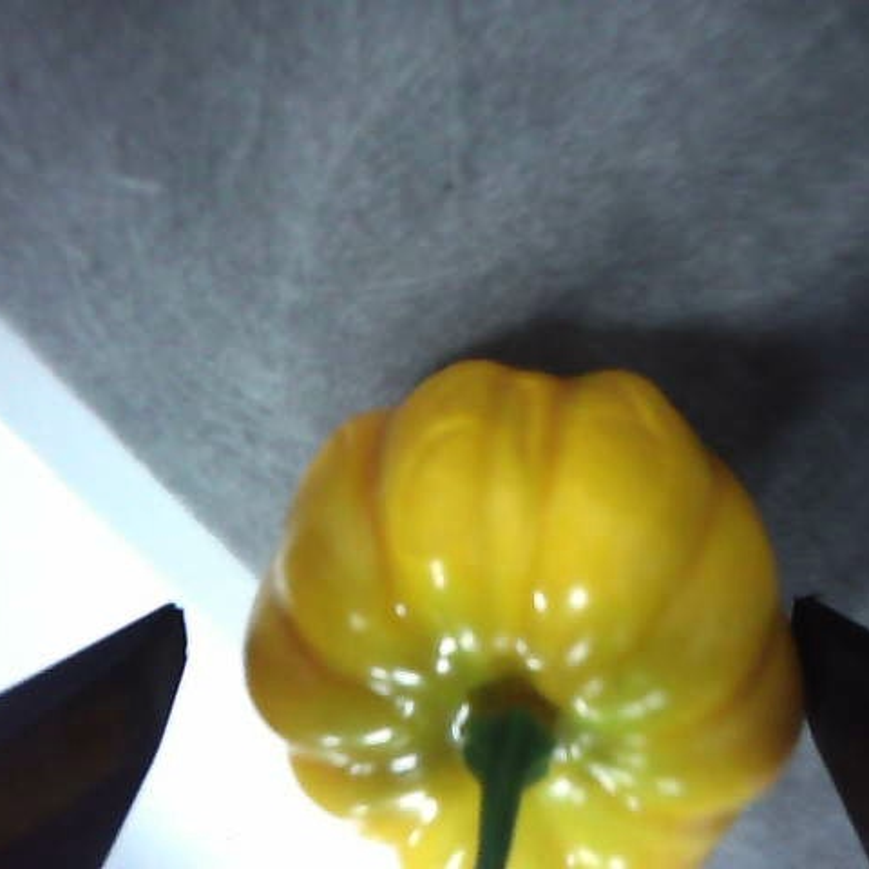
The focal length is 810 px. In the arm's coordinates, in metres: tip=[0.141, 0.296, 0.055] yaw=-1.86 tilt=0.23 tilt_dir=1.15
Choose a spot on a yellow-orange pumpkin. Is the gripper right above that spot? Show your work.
Yellow-orange pumpkin: at (527, 596)
Where the gripper would land: (493, 628)
Gap right in the picture ~ 0.008 m
Gap up in the picture ~ 0.018 m
Picture right, in the arm's axes = (cos(yaw), sin(yaw)) = (cos(-1.86), sin(-1.86)) = (-0.285, -0.958)
Picture up, in the arm's axes = (-sin(yaw), cos(yaw)) = (0.958, -0.285)
Move = gap right * picture right + gap up * picture up = 0.008 * (-0.285, -0.958) + 0.018 * (0.958, -0.285) = (0.015, -0.013) m
Target = tip + move = (0.141, 0.296) + (0.015, -0.013) = (0.156, 0.283) m
Distance to move = sqrt(0.015**2 + (-0.013)**2) = 0.01985 m
Lined up (within 0.02 m)? 0.01985 < 0.02, so yes
